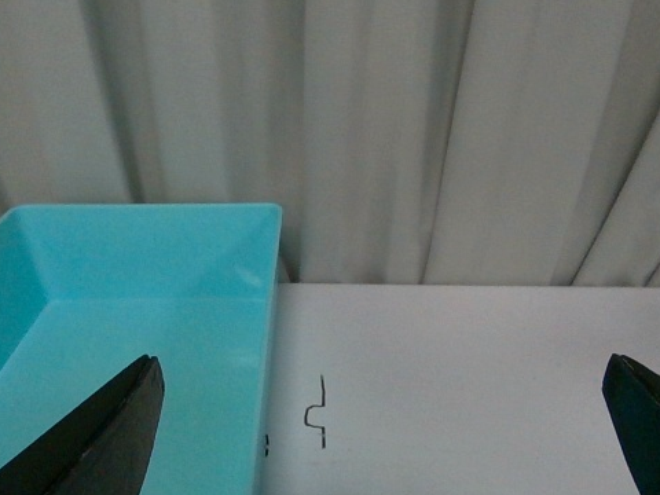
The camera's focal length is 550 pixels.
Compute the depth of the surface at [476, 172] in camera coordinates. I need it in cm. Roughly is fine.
49 cm.
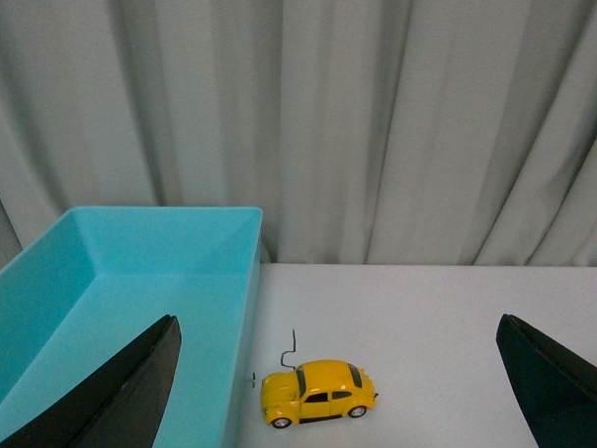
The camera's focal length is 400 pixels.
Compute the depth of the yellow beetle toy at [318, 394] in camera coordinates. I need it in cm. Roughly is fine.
34 cm.
